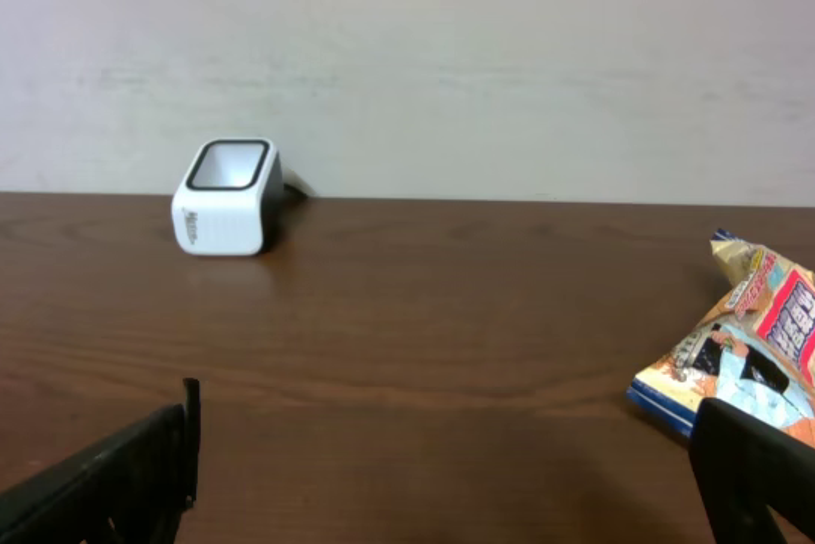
Do you know how far the fingertips are from the packet @ <776, 354>? Answer: Approx. 11.2 in.
